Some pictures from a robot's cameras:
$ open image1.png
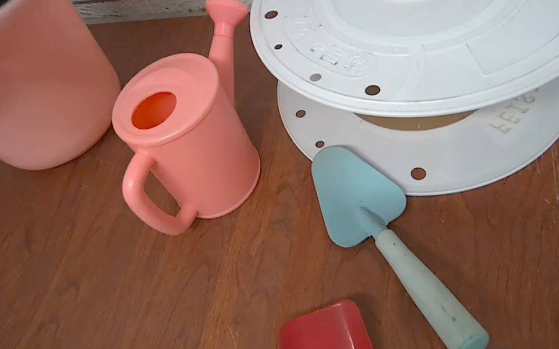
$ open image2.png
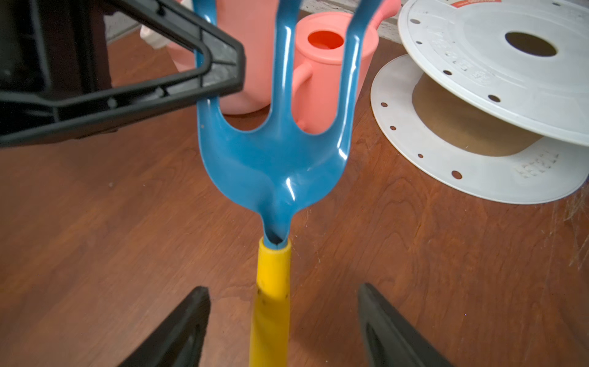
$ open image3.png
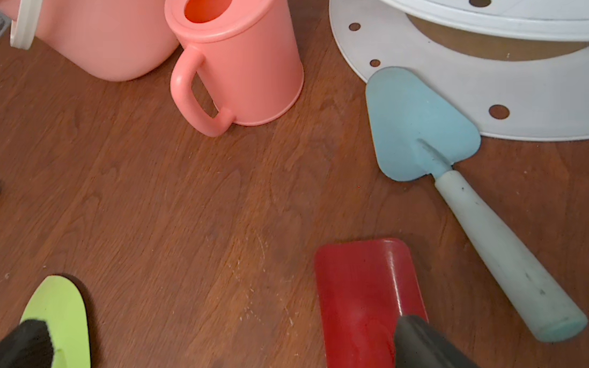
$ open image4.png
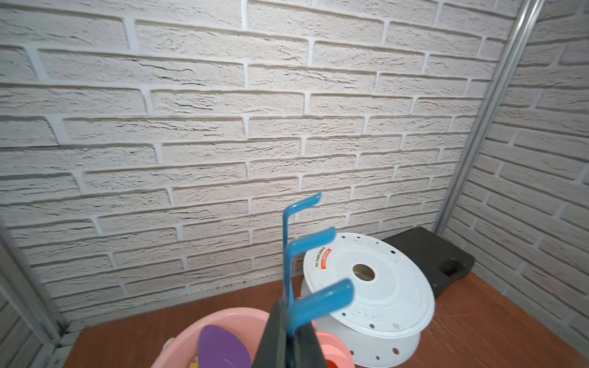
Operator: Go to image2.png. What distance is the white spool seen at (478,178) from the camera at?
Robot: The camera sees the white spool seen at (478,178) at a depth of 26.7 cm.
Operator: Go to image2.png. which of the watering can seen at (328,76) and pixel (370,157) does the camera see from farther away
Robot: Measured from the camera, the farther of the watering can seen at (328,76) and pixel (370,157) is pixel (370,157).
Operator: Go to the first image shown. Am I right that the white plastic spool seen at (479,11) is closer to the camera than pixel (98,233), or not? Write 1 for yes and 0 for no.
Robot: 1
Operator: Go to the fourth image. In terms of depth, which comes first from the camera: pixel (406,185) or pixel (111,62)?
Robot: In the comparison between pixel (406,185) and pixel (111,62), the closer to the camera is pixel (111,62).
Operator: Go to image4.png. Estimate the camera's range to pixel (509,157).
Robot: From where the picture was taken, pixel (509,157) is about 59.9 cm away.
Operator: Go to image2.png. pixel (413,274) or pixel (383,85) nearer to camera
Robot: For pixel (413,274) versus pixel (383,85), closer to the camera is pixel (413,274).
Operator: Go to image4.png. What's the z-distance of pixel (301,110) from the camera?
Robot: Pixel (301,110) has a depth from the camera of 46.6 cm.
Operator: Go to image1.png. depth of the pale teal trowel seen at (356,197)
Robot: The camera sees the pale teal trowel seen at (356,197) at a depth of 34.1 cm.
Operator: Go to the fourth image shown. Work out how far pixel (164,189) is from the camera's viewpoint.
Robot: By my estimate, pixel (164,189) is 44.5 cm from the camera.
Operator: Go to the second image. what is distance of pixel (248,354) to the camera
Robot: The camera sees pixel (248,354) at a depth of 18.8 cm.
